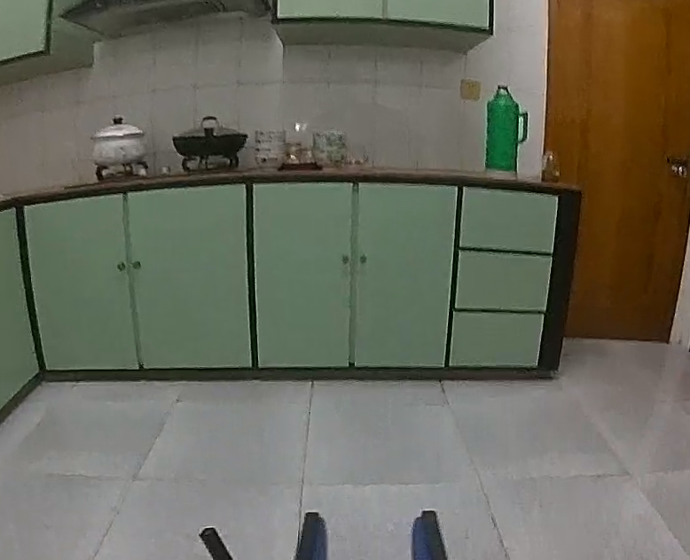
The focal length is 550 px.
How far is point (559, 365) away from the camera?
222.7 cm

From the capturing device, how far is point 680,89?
7.527 ft

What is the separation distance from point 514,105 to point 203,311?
137.4 centimetres

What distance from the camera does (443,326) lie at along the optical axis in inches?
79.05

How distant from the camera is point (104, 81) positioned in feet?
7.427

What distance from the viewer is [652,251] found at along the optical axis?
2.503 metres

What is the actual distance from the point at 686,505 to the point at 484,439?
0.678 meters

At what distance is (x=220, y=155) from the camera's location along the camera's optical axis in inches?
82.53

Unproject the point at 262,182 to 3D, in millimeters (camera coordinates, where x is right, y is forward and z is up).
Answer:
(-284, 1870, 347)

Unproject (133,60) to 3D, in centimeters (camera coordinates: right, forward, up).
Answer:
(-96.4, 224.8, 105.3)

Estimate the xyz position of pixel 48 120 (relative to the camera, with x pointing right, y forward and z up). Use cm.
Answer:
(-141.9, 228.8, 83.4)

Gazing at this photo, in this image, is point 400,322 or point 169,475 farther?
point 400,322

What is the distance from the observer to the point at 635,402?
188.4 centimetres

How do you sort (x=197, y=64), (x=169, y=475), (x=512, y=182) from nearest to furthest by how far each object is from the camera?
(x=169, y=475)
(x=512, y=182)
(x=197, y=64)

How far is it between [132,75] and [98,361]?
4.249 feet

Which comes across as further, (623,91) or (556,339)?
(623,91)

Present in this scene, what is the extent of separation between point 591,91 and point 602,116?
13.1 cm

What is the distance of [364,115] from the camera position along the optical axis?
2.342 meters

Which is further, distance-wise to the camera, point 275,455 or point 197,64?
point 197,64

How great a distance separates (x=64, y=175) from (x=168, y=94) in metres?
0.634

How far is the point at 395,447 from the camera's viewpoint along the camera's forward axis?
158.2 centimetres

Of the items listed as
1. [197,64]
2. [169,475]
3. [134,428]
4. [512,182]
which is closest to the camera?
[169,475]

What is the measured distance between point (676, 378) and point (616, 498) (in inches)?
43.81
